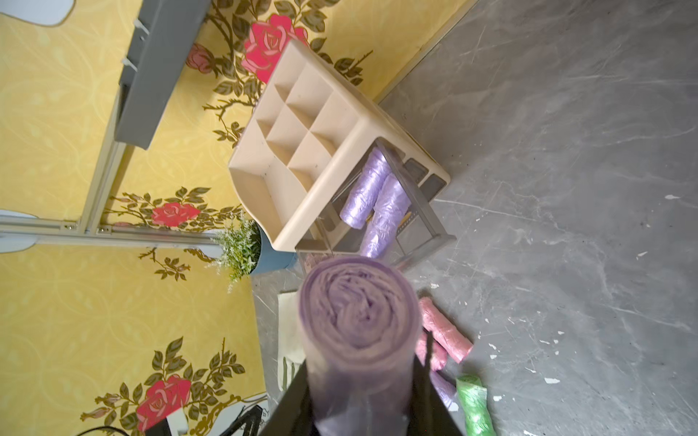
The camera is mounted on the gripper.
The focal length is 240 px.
Of the two, the point at x=480, y=288 and the point at x=281, y=325, the one nearest the camera is the point at x=480, y=288.
The point at x=616, y=176 has a depth from the camera of 315 millimetres.
The camera sees the point at x=315, y=314 at a depth of 66 millimetres.
The real-world distance between the point at x=625, y=35 and the point at x=315, y=314 is approximately 516 millimetres.
Straight-line distance, the point at x=390, y=55 to the point at x=616, y=176: 445 millimetres.
The distance between the lens and the point at x=390, y=55 is 539 millimetres.
Taking depth into account, the point at x=281, y=325 and the point at x=480, y=288 are 536 millimetres apart.
Of the two, the point at x=501, y=21 and the point at x=625, y=35, the one nearest the camera is the point at x=625, y=35.
